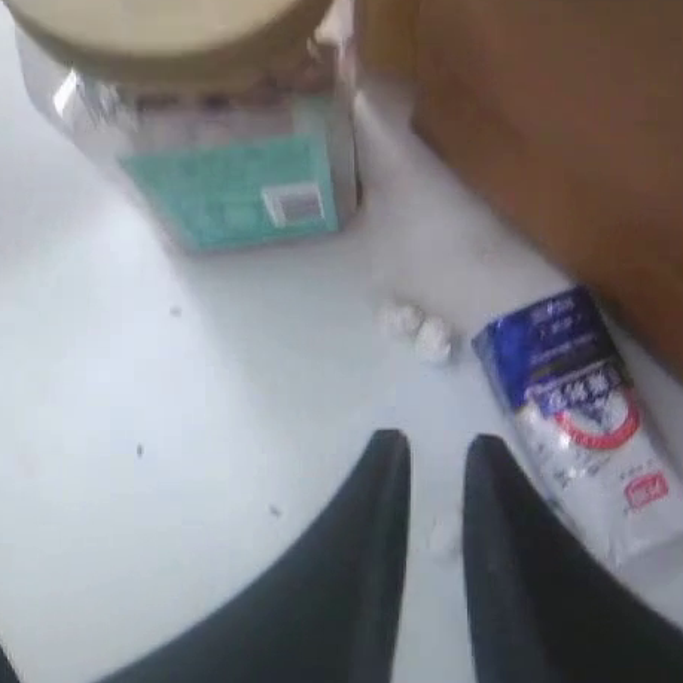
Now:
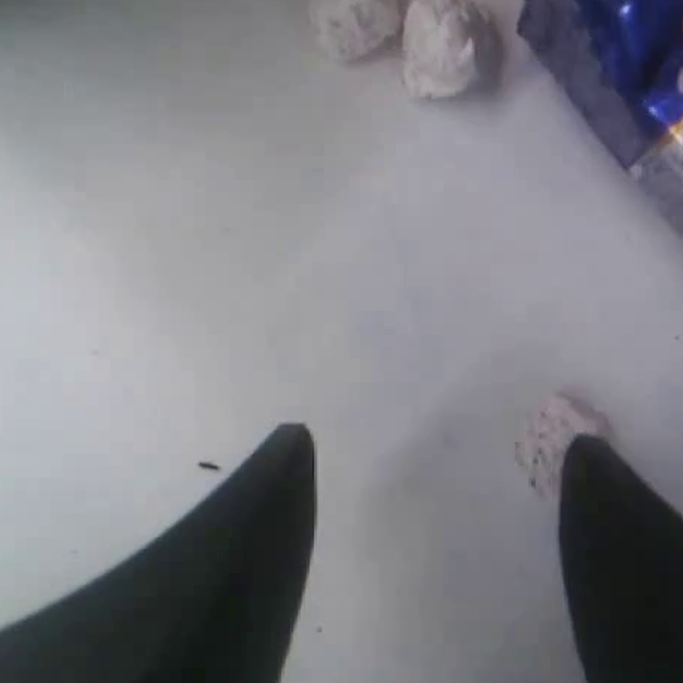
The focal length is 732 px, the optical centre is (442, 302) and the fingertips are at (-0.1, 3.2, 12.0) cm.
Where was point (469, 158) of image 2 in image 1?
[438, 392]
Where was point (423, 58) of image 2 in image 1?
[428, 345]
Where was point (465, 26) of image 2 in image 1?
[448, 338]
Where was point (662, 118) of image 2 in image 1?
[518, 403]
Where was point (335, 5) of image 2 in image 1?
[394, 316]
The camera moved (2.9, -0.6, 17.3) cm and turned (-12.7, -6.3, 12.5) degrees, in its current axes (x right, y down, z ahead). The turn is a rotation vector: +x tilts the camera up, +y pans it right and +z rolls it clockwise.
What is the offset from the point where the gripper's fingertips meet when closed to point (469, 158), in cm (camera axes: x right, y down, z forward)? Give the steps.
Match in image 1: (438, 392)
Lens distortion: small
With the camera's turn undone = (438, 392) rotated by (12.7, 6.3, -12.5) degrees = (520, 220)
Parallax in y = 220 - 158 = 62 px
Pixels from centre = 220 - 302 = -82 px
Depth = (focal length * move down - pixels from centre * move ahead) / parallax = (732 * (-0.6) - (-82) * 17.3) / 62 = (-439.2 - (-1418.6)) / 62 = 979.4 / 62 = 15.8 cm
Right of the camera = (x - centre x) * depth / focal length = (469 - 442) * 15.8 / 732 = 0.6 cm
Down from the camera = (y - centre y) * depth / focal length = (158 - 302) * 15.8 / 732 = -3.1 cm
Offset = (right, down, depth) - fingertips = (0.6, -3.1, 15.8) - (-0.1, 3.2, 12.0) = (0.7, -6.3, 3.8) cm
Between the fingers? no
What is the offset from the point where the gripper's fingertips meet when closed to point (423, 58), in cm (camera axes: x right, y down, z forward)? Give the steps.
Match in image 1: (428, 345)
Lens distortion: small
With the camera's turn undone = (428, 345) rotated by (12.7, 6.3, -12.5) degrees = (501, 176)
Parallax in y = 176 - 58 = 118 px
Pixels from centre = 176 - 302 = -126 px
Depth = (focal length * move down - pixels from centre * move ahead) / parallax = (732 * (-0.6) - (-126) * 17.3) / 118 = (-439.2 - (-2179.8)) / 118 = 1740.6 / 118 = 14.8 cm
Right of the camera = (x - centre x) * depth / focal length = (423 - 442) * 14.8 / 732 = -0.4 cm
Down from the camera = (y - centre y) * depth / focal length = (58 - 302) * 14.8 / 732 = -4.9 cm
Offset = (right, down, depth) - fingertips = (-0.4, -4.9, 14.8) - (-0.1, 3.2, 12.0) = (-0.3, -8.1, 2.8) cm
Between the fingers? no
